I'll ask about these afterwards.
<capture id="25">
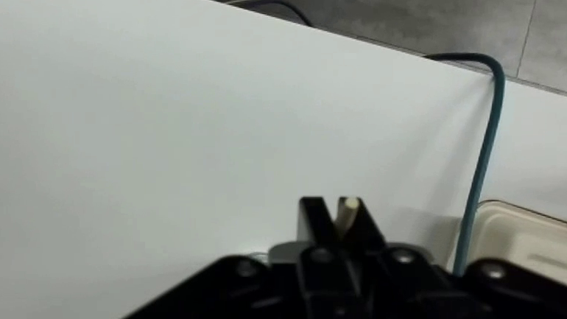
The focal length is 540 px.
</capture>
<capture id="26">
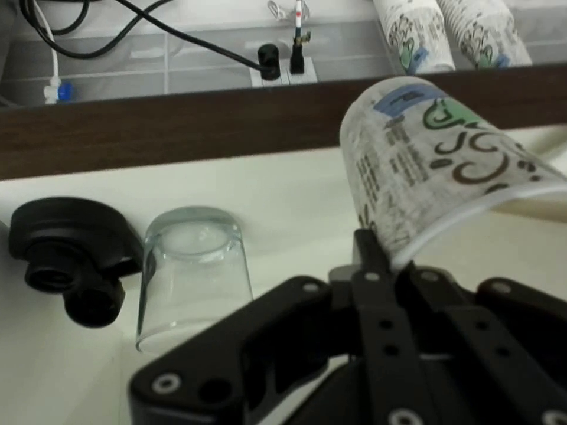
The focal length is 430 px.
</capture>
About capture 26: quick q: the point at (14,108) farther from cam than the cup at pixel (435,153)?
Yes
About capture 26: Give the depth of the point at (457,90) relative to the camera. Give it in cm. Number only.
29.6
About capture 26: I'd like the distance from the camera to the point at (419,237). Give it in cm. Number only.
13.8
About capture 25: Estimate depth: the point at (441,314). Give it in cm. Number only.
10.0
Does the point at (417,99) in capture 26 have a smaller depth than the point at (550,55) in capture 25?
Yes
